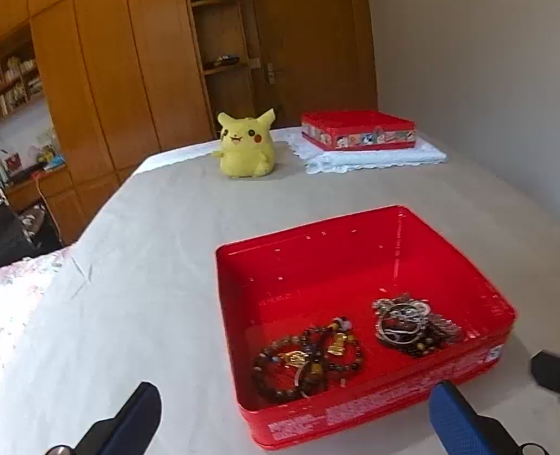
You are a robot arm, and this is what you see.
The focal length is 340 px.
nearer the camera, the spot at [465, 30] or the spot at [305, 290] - the spot at [305, 290]
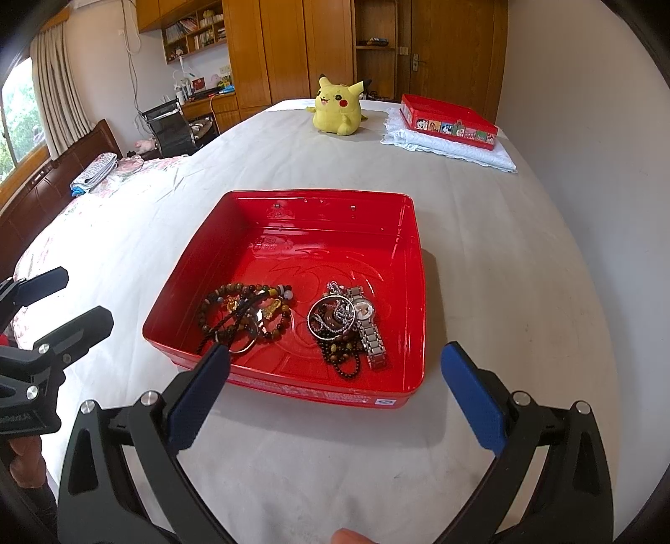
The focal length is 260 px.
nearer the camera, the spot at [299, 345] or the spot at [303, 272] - the spot at [299, 345]
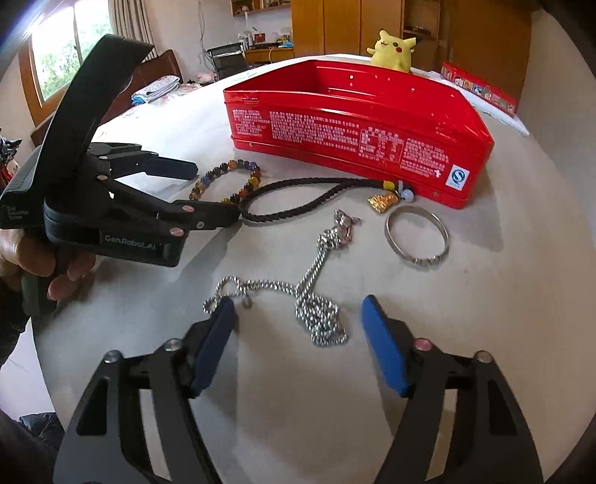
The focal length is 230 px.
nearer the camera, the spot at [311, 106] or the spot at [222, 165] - the spot at [311, 106]
